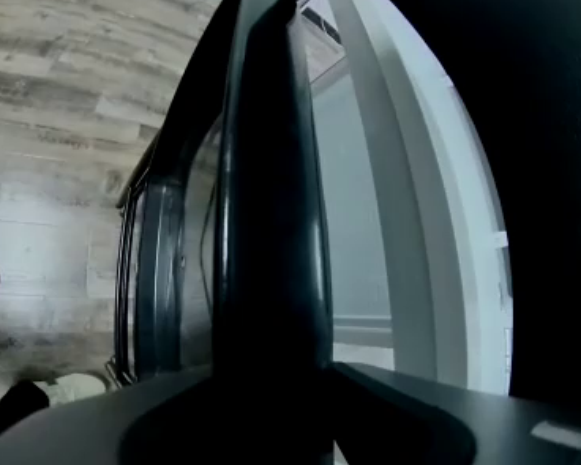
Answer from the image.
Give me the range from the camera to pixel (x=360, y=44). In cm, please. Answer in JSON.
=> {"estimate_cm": 23.1}
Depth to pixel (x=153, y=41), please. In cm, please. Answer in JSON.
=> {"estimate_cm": 79.3}
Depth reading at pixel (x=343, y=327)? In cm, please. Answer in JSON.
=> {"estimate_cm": 86.4}
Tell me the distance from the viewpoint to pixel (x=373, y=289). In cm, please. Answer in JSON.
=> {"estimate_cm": 83.4}
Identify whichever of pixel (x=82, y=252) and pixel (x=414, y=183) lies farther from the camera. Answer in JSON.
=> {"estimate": "pixel (x=82, y=252)"}
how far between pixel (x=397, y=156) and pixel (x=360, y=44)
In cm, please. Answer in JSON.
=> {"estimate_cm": 15.8}
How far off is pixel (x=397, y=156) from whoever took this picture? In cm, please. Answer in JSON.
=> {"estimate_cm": 19.1}
